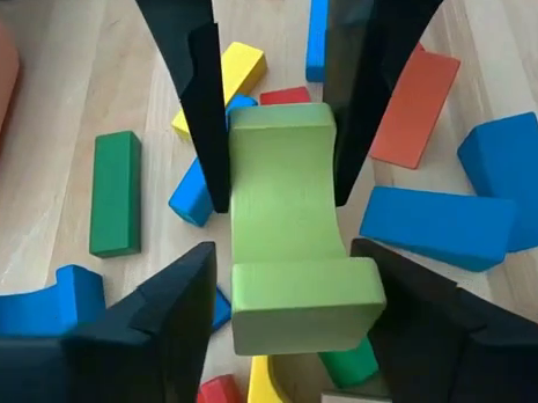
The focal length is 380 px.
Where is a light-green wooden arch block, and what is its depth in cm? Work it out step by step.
Position in the image: (287, 222)
Endpoints: (300, 103), (310, 352)
Apparent size = √((310 − 300)² + (352 − 103)²) = 249 px
True size ≈ 6.4 cm
Depth = focal length × true size / apparent size = 380 × 6.4 / 249 = 9.8 cm
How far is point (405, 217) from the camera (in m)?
0.19
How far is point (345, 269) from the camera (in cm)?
7.2
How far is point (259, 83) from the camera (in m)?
0.24
